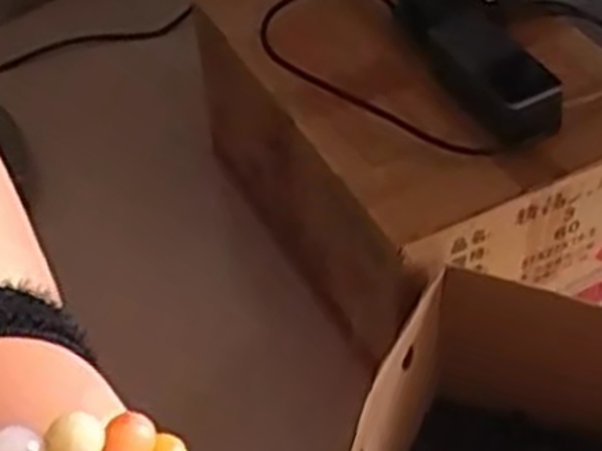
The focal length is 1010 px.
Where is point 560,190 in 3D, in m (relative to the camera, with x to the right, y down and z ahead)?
(0.199, -0.027, 0.758)

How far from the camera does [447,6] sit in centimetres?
87.4

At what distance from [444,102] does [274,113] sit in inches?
5.56

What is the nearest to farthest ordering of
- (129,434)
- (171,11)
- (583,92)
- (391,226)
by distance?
1. (129,434)
2. (391,226)
3. (583,92)
4. (171,11)

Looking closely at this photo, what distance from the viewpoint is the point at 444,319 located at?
77.2 centimetres

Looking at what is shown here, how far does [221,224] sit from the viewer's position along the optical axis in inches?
44.92

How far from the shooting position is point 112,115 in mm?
1193

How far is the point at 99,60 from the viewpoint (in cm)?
119.9

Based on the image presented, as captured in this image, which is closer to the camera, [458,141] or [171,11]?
[458,141]

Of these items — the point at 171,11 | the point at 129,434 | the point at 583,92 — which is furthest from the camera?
the point at 171,11

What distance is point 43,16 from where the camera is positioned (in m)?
1.228

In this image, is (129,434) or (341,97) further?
(341,97)

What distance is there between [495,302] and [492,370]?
8.1 centimetres

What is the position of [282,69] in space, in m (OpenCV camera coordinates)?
(-0.014, -0.126, 0.815)

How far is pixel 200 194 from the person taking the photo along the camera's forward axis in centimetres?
115.1

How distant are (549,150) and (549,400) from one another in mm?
199

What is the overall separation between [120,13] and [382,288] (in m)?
0.585

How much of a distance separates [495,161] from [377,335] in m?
0.167

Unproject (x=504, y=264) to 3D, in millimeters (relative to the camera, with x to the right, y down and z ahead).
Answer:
(161, 31, 786)

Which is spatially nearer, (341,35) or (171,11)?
(341,35)

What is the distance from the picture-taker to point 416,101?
827 millimetres

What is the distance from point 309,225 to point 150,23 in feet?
1.384

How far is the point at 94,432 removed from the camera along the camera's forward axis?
19.2cm
